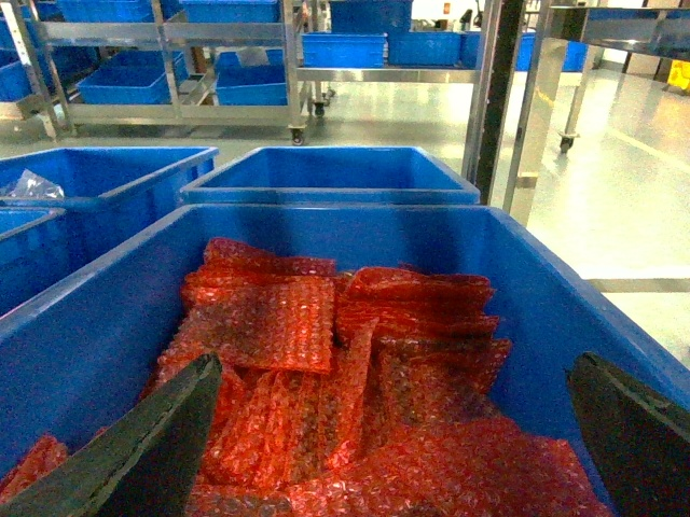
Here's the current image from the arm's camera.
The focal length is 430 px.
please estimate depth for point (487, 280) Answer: Roughly 41.2 centimeters from the viewpoint.
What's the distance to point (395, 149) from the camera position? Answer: I'd estimate 92.0 centimeters.
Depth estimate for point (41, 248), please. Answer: 43.3 centimeters from the camera.
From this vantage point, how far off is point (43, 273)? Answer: The camera is 43.5 centimeters from point (43, 273).
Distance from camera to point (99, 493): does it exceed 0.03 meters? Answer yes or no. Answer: Yes
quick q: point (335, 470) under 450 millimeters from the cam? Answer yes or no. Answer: Yes
